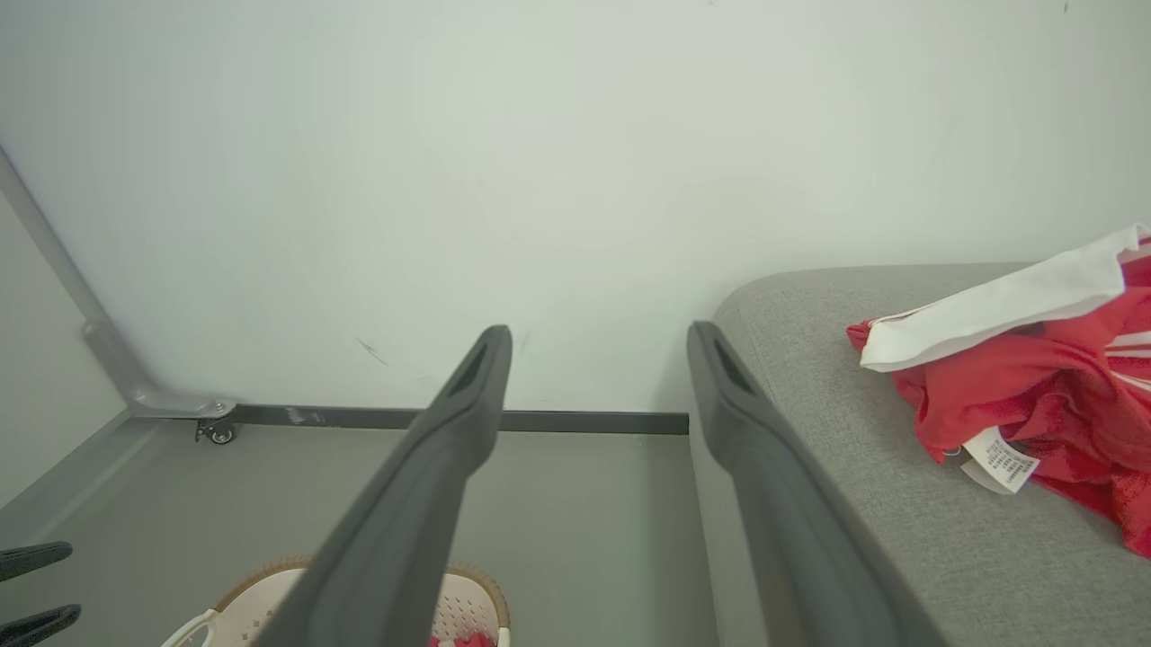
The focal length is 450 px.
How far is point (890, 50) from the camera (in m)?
0.413
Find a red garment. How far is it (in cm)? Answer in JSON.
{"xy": [1032, 385], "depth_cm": 19.9}
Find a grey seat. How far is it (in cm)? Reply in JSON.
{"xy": [1025, 576], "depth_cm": 18.9}
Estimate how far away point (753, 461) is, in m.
0.072
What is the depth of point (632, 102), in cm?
47.3
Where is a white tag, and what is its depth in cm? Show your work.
Location: (1009, 465)
Endpoints: (979, 481), (1008, 445)
Size in pixels = sqrt((1008 - 979)^2 + (481 - 445)^2) = 46 px
Real size ≈ 2.4 cm
Depth = focal length * real size / size in pixels = 450 * 2.4 / 46 = 23.5 cm
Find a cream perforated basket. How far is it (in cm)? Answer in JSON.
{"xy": [469, 605], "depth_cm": 43.8}
